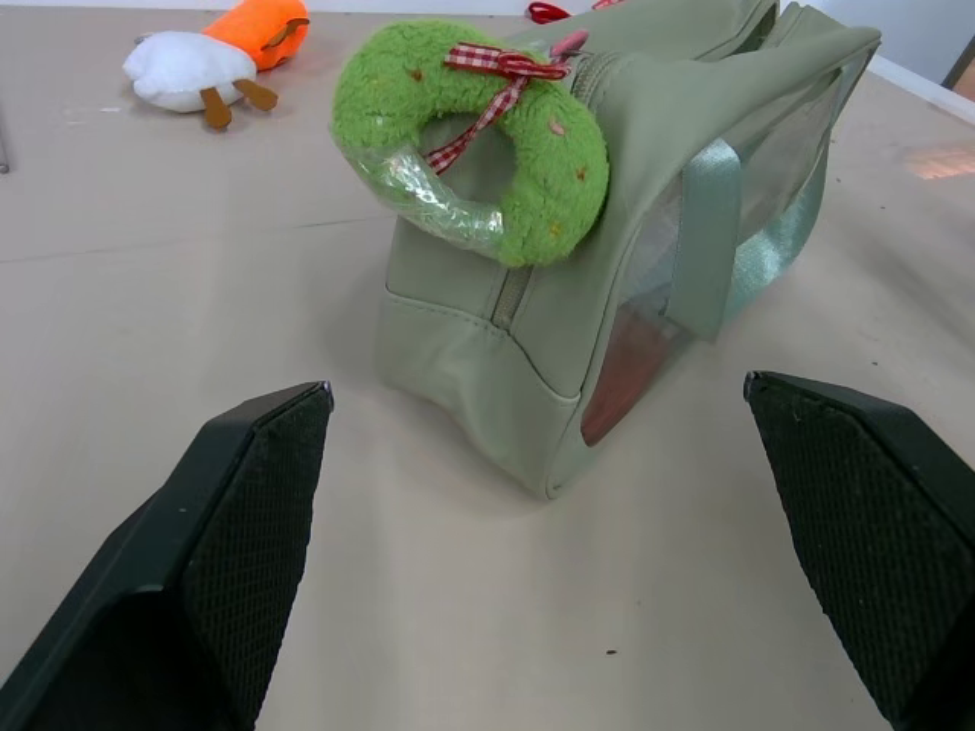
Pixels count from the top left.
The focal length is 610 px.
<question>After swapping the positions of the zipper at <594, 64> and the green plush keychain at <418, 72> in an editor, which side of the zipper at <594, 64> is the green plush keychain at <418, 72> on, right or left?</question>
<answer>Right</answer>
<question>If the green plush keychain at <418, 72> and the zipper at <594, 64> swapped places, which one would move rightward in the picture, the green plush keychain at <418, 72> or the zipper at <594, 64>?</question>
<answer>The green plush keychain</answer>
